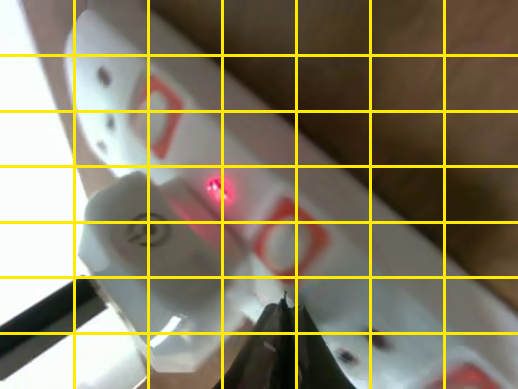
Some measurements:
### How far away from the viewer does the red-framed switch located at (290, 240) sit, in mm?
87 mm

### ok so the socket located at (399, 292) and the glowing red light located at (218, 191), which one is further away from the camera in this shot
the glowing red light

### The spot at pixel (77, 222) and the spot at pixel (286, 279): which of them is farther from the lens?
the spot at pixel (77, 222)

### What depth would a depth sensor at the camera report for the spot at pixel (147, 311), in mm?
86 mm

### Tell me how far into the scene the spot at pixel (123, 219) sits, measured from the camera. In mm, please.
87 mm

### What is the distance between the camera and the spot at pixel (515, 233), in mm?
70 mm

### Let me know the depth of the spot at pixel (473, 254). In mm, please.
80 mm

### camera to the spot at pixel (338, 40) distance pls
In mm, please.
78 mm

